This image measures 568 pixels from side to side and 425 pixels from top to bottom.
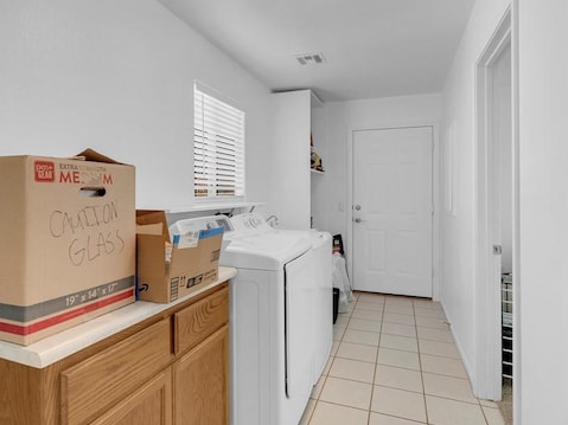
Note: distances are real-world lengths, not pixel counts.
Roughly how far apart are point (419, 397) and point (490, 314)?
665 millimetres

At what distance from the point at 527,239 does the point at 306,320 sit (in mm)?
1138

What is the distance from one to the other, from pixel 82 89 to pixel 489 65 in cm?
220

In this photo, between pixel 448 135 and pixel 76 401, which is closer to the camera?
pixel 76 401

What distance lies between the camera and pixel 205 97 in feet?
8.42

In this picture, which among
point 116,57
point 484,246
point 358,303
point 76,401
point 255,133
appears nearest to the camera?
point 76,401

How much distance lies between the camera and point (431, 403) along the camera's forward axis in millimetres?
2140

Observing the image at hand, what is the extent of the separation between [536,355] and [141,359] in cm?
131

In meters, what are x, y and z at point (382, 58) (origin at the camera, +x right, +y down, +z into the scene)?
(0.82, -1.29, 3.02)

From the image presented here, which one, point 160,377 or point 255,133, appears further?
point 255,133

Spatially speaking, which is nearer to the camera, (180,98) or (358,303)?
(180,98)

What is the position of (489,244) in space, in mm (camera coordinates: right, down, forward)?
(1194, 188, 2116)

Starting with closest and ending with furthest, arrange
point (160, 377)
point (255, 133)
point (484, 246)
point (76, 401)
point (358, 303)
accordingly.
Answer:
point (76, 401) < point (160, 377) < point (484, 246) < point (255, 133) < point (358, 303)

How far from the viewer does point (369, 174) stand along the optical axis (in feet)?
14.4

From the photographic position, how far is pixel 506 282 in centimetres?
235

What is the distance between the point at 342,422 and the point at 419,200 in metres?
2.91

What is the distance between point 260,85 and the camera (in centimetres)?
348

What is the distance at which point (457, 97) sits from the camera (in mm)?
2940

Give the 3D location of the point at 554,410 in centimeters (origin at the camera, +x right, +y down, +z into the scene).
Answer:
(80, 59, 107)

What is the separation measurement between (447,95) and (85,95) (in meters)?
3.23

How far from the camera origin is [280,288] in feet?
5.29

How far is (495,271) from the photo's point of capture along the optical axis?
6.95 feet

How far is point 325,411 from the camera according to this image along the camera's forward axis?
2032 millimetres
